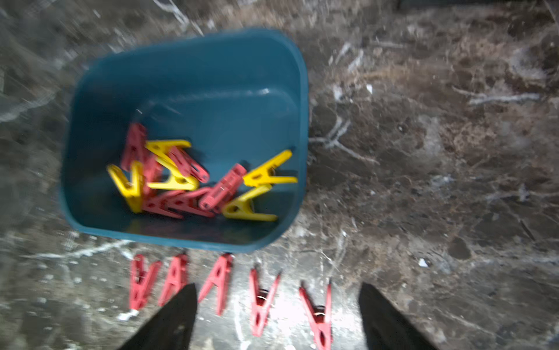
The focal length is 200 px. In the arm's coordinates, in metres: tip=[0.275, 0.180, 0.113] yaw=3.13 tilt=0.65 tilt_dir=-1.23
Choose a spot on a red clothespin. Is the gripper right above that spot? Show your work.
Red clothespin: pixel (218, 277)
Spot straight below the gripper: (304, 249)
Error right in the image: about -0.087 m
Error up in the image: about -0.028 m
Image right, in the arm's axes = (cos(yaw), sin(yaw)) = (cos(3.13), sin(3.13)) = (-1.000, 0.012)
Image up, in the arm's axes = (-sin(yaw), cos(yaw)) = (-0.012, -1.000)
Move = error right * image right + error up * image up = -0.087 * (-1.000, 0.012) + (-0.028) * (-0.012, -1.000) = (0.087, 0.027) m
Goal = tip + move = (0.275, 0.180) + (0.087, 0.027) = (0.362, 0.207) m
Length of the move = sqrt(0.087^2 + 0.027^2) = 0.091 m
Lined up (within 0.02 m)? 0.091 >= 0.02, so no
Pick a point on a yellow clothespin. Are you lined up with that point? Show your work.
Yellow clothespin: pixel (237, 209)
Spot straight below the gripper: (304, 249)
Error right in the image: about -0.067 m
Error up in the image: about 0.036 m
Image right, in the arm's axes = (cos(yaw), sin(yaw)) = (cos(3.13), sin(3.13)) = (-1.000, 0.012)
Image up, in the arm's axes = (-sin(yaw), cos(yaw)) = (-0.012, -1.000)
Move = error right * image right + error up * image up = -0.067 * (-1.000, 0.012) + 0.036 * (-0.012, -1.000) = (0.067, -0.037) m
Goal = tip + move = (0.275, 0.180) + (0.067, -0.037) = (0.342, 0.143) m
Length of the move = sqrt(0.067^2 + (-0.037)^2) = 0.077 m
Lined up (within 0.02 m)? 0.077 >= 0.02, so no
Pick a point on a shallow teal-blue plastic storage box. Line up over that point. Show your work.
Shallow teal-blue plastic storage box: pixel (218, 90)
Spot straight below the gripper: (304, 249)
Error right in the image: about -0.096 m
Error up in the image: about 0.164 m
Image right, in the arm's axes = (cos(yaw), sin(yaw)) = (cos(3.13), sin(3.13)) = (-1.000, 0.012)
Image up, in the arm's axes = (-sin(yaw), cos(yaw)) = (-0.012, -1.000)
Move = error right * image right + error up * image up = -0.096 * (-1.000, 0.012) + 0.164 * (-0.012, -1.000) = (0.094, -0.165) m
Goal = tip + move = (0.275, 0.180) + (0.094, -0.165) = (0.369, 0.015) m
Length of the move = sqrt(0.094^2 + (-0.165)^2) = 0.190 m
Lined up to begin with (within 0.02 m)? 0.190 >= 0.02, so no
